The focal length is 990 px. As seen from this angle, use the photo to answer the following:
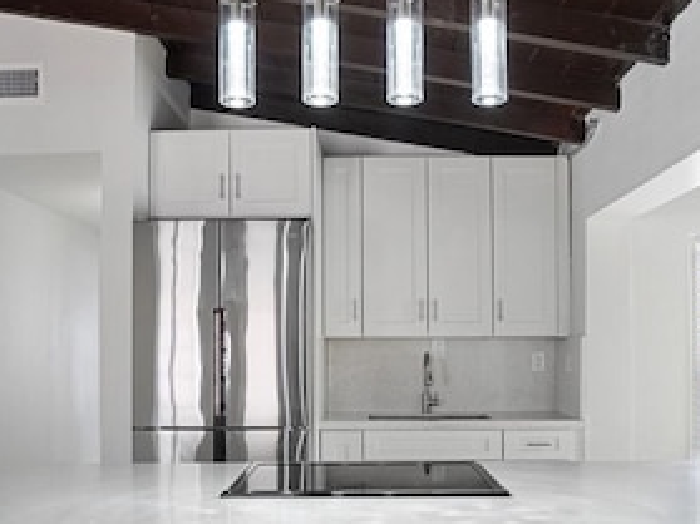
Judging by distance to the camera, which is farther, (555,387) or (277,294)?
(555,387)

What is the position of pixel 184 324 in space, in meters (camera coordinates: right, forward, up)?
(-0.80, 4.83, -0.31)

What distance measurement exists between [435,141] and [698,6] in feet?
8.22

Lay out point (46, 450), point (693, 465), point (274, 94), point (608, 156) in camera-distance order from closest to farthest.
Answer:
point (693, 465), point (608, 156), point (274, 94), point (46, 450)

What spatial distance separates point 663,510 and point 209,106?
430 cm

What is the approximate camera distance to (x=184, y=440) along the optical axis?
4739mm

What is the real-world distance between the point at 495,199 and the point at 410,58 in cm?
339

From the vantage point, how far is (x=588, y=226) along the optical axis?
5.09m

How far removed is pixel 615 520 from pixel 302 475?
3.36 feet

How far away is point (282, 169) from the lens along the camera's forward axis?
4.99 m

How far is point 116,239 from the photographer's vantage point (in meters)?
4.78

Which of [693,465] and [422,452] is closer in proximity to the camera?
[693,465]

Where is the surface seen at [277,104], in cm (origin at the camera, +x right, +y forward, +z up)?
(-41, 564, 88)

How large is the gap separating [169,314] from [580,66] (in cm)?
223

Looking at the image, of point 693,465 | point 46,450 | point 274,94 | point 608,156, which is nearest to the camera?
point 693,465

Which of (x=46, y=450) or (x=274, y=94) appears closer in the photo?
(x=274, y=94)

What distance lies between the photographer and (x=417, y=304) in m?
5.48

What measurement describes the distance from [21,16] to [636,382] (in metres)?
3.68

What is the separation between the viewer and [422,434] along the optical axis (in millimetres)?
5009

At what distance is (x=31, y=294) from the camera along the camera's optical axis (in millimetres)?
6368

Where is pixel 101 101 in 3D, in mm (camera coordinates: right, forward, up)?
(-1187, 4833, 763)

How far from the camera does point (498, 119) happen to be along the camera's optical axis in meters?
5.00

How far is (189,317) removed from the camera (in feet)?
15.9
